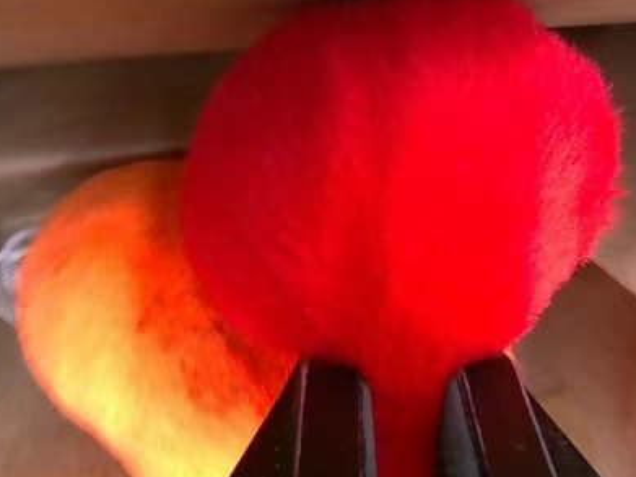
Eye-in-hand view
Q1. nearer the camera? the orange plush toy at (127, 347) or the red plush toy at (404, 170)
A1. The red plush toy.

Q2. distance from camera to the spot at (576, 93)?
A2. Approximately 8.2 cm.

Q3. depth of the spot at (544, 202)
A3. Approximately 7.7 cm.

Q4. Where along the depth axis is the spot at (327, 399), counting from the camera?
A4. Approximately 6.9 cm.

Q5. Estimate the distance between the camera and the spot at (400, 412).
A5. Approximately 7.6 cm.

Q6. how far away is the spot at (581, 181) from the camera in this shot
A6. Approximately 8.4 cm.

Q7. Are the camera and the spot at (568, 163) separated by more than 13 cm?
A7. No.

